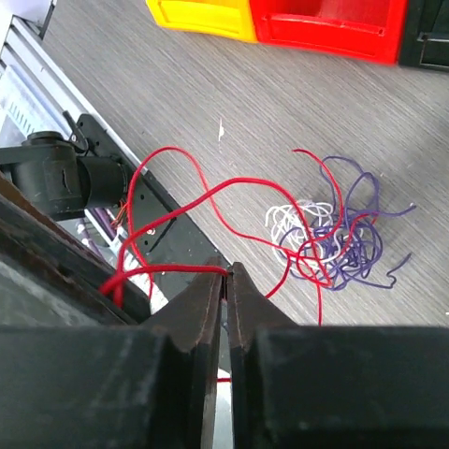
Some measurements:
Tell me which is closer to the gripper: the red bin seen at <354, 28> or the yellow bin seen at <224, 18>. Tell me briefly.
Looks like the red bin.
